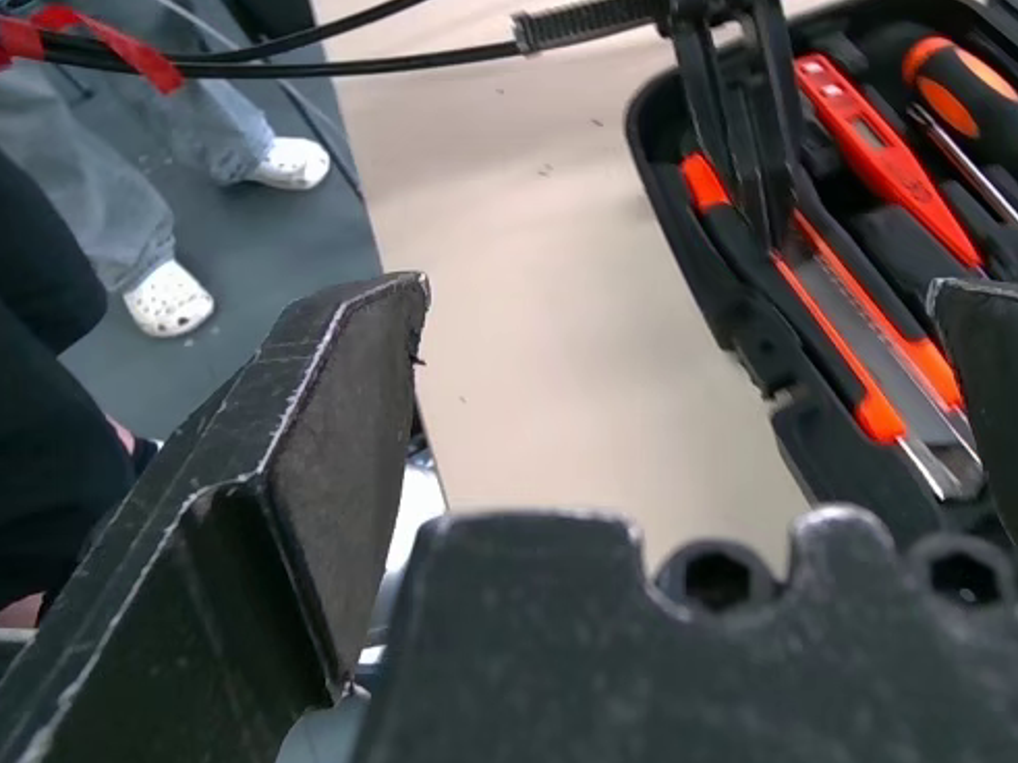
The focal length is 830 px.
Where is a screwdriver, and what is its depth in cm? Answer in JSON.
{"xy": [882, 160], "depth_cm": 26.2}
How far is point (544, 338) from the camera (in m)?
0.268
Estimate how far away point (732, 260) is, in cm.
25.3
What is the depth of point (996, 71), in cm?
28.3
